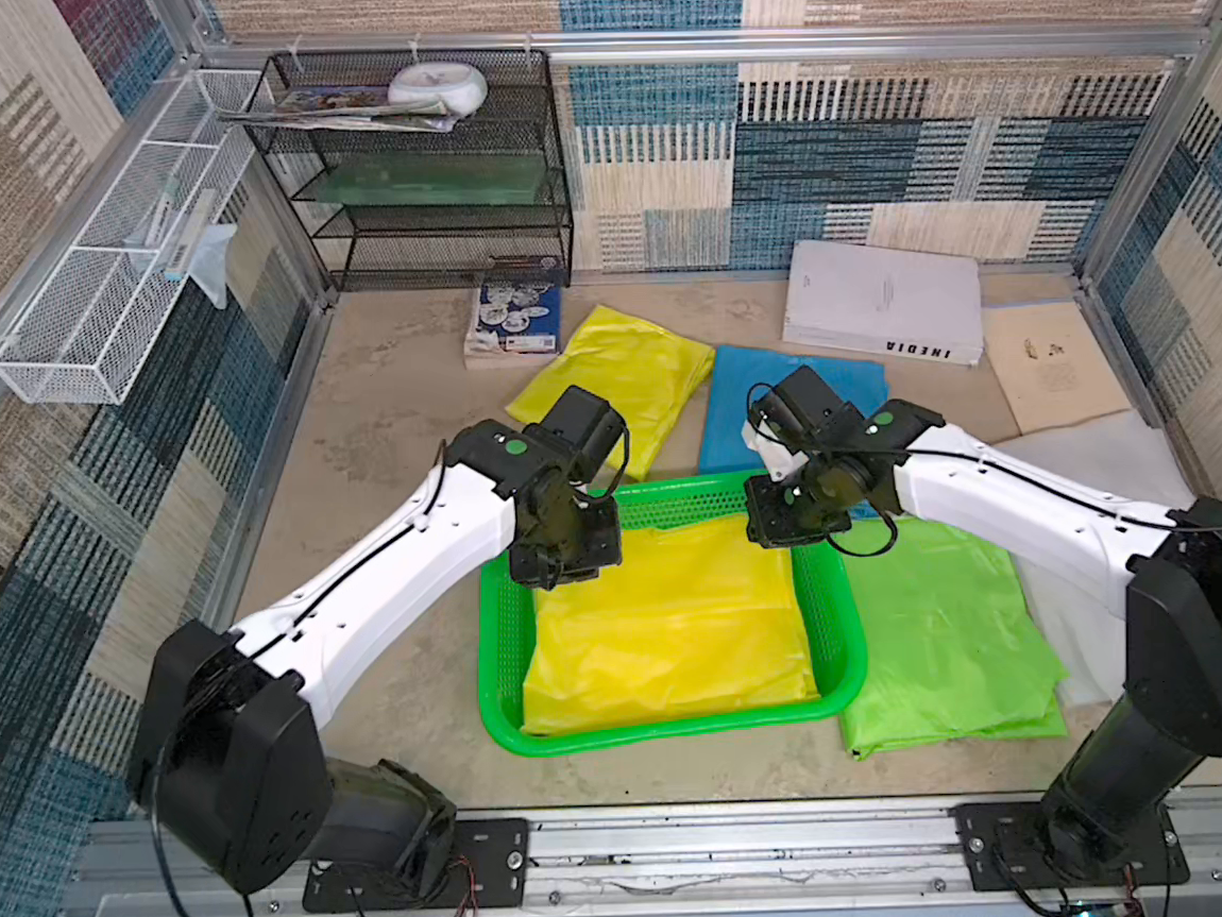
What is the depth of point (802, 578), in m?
0.914
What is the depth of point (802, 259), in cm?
121.2
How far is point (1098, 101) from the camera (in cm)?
105.6
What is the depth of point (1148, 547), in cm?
47.8
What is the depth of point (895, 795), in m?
0.794
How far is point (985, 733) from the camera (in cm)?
80.3
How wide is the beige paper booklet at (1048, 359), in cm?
17.4
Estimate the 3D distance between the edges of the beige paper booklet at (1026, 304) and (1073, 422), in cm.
18.7
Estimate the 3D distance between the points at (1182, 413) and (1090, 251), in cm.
29.0
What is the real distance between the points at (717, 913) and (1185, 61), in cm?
107.1
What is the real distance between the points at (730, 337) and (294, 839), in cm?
82.7
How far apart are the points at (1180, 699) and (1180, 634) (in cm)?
5.0
